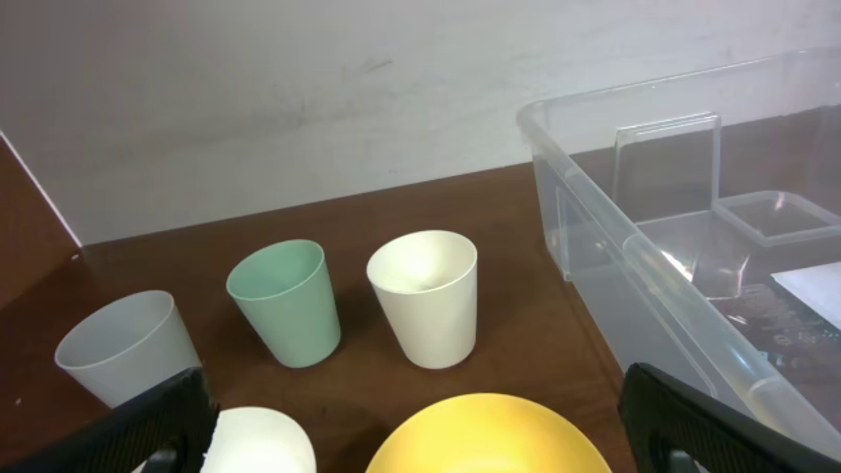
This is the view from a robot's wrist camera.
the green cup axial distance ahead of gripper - 241 mm.
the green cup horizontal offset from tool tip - 122 mm left.
